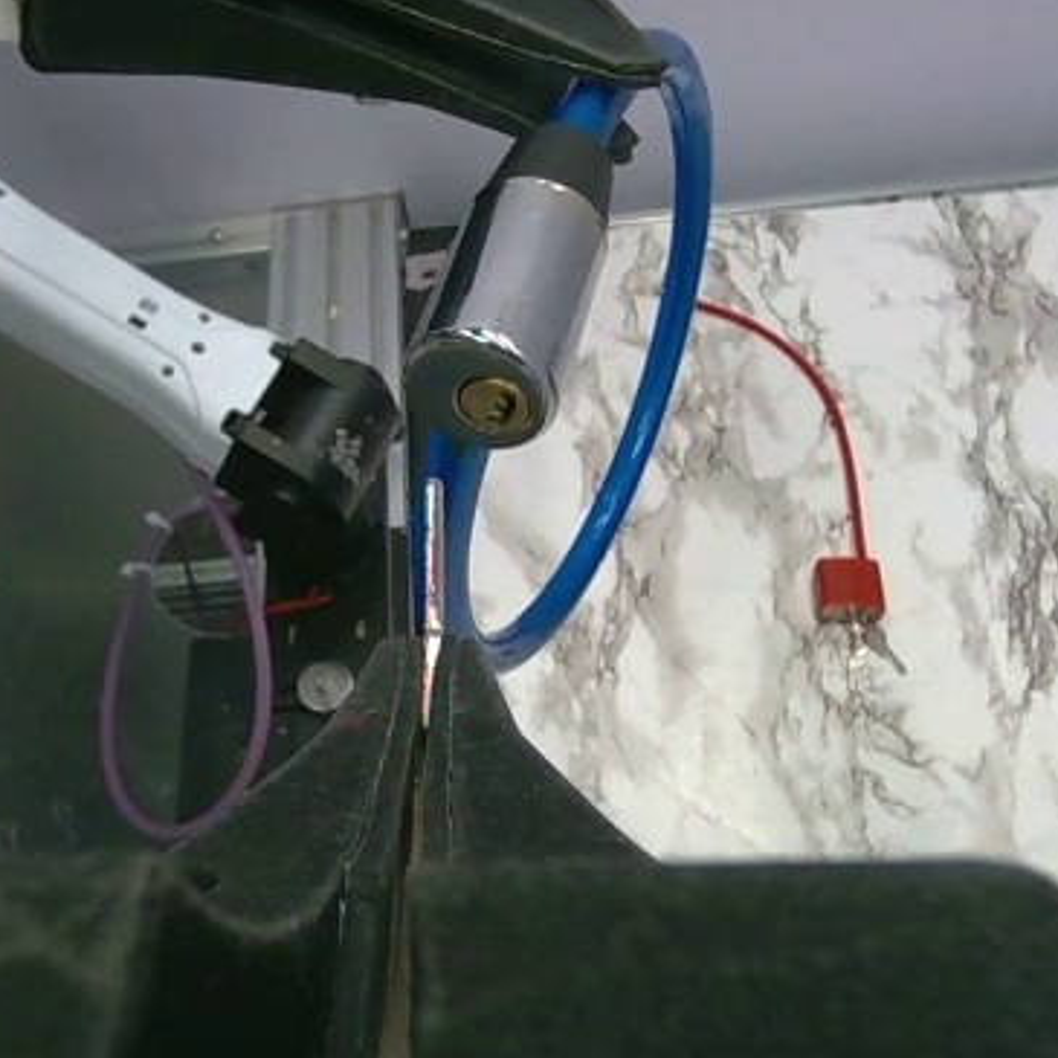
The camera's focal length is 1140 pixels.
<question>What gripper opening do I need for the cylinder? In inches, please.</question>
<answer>The true width of the cylinder is 0.9 inches.</answer>
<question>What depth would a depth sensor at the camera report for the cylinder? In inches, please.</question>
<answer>Seen from the camera, the cylinder lies at a depth of 6.5 inches.</answer>
